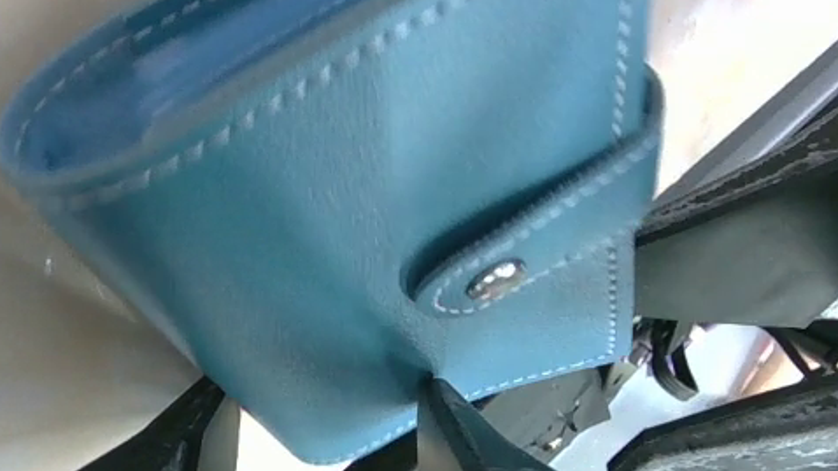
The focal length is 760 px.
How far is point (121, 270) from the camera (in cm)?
9.3
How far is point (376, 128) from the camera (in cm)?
8.8
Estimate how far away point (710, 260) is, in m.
0.140
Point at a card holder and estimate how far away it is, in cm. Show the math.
Location: (333, 151)
Opposite edges: (99, 271), (645, 66)
Span in the image = sqrt((645 - 99)^2 + (271 - 66)^2) = 583 px
Actual span ≈ 7.3 cm
Distance from the camera = focal length * actual span / span in the image = 760 * 7.3 / 583 = 9.5 cm
